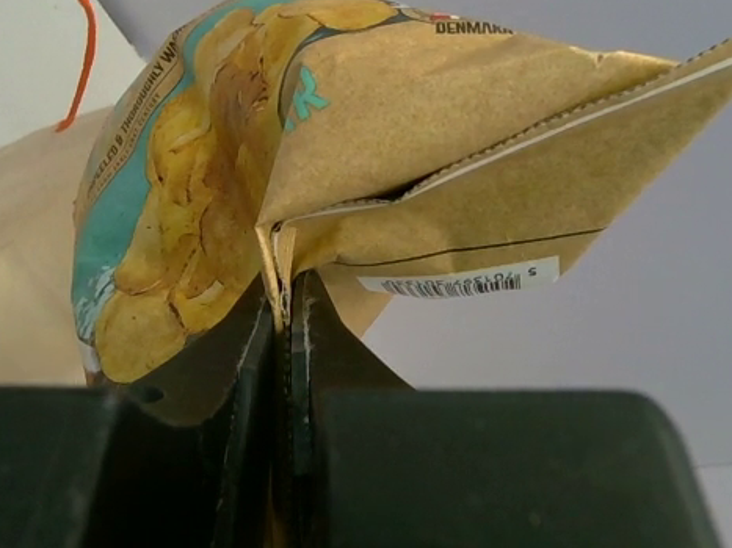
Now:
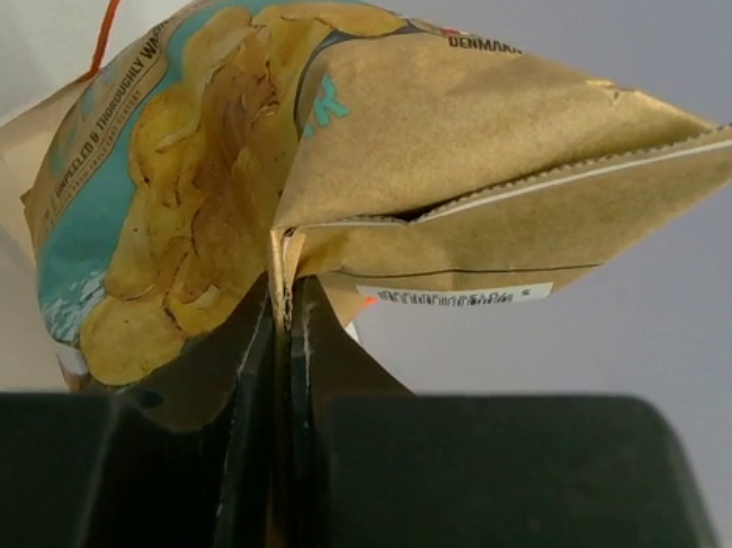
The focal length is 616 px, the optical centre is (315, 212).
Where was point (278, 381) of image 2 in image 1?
on the gripper
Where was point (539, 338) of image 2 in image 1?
[534, 310]
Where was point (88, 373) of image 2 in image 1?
moved
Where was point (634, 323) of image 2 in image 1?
[612, 261]
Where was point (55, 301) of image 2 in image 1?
moved
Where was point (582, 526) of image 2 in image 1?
on the gripper
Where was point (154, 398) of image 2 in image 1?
on the gripper
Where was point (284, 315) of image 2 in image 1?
on the gripper
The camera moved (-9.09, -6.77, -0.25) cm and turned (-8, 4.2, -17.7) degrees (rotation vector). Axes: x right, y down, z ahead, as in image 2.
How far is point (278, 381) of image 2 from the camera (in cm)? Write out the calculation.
Same point in image 1: it moves with the camera, so can't triangulate
Depth ≈ 8.0 cm
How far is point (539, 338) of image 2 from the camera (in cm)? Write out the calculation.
Same point in image 1: (534, 310)
Lens distortion: small
Corrected for the turn = (534, 310) rotated by (8, -4.2, 17.7) degrees = (456, 276)
Shift in x = 456 - 539 = -83 px
Pixels from centre = 456 - 315 = 141 px
Depth = (focal length × move right - pixels from centre × move ahead) / shift = (616 × (-9.09) - 141 × (-0.25)) / (-83) = (-5599.44 - (-35.25)) / (-83) = -5564.19 / (-83) = 67.0 cm
